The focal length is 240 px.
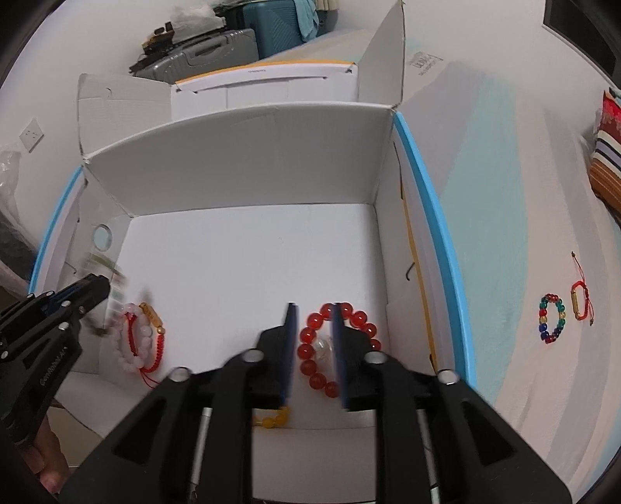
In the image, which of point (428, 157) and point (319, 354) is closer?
point (319, 354)

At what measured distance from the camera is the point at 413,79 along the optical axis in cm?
52.0

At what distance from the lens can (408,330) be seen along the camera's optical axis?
14.4 centimetres

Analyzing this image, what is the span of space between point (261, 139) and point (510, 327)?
302 millimetres

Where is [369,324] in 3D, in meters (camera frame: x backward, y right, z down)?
(-0.188, 0.043, 0.059)

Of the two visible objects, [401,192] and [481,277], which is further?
[481,277]

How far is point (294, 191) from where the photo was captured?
0.782ft

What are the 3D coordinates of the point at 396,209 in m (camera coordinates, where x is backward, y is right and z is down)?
(-0.169, 0.059, -0.032)

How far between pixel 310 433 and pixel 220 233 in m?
0.21

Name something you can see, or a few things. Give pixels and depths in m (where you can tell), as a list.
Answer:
- cardboard box [240,256]: 0.229 m
- glossy red bead bracelet [310,349]
- multicoloured bead ring [551,319]

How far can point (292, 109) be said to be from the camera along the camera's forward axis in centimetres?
15.6

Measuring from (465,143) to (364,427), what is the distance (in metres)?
0.46

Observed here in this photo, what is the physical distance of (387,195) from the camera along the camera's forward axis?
192 millimetres

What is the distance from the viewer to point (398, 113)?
150 mm

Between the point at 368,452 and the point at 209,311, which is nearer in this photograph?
the point at 368,452

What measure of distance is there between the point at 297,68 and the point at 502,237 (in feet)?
1.30

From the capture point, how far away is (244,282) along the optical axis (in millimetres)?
216

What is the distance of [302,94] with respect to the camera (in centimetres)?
33.0
